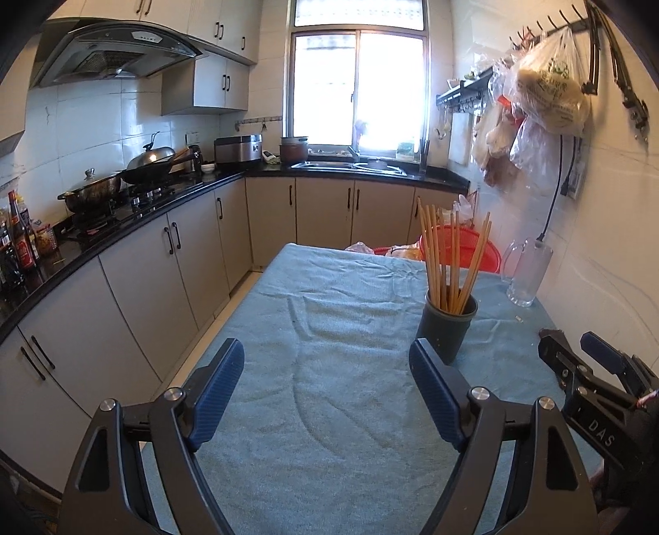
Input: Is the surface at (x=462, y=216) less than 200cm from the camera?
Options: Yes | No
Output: Yes
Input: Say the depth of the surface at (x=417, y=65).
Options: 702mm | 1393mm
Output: 1393mm
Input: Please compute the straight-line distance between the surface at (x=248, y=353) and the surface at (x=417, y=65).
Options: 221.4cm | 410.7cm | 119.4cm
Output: 221.4cm
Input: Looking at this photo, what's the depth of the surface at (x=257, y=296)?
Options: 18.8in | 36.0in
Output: 18.8in
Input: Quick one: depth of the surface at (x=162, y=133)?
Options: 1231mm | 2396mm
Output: 1231mm
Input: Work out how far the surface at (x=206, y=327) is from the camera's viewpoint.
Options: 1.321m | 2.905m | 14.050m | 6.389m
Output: 1.321m
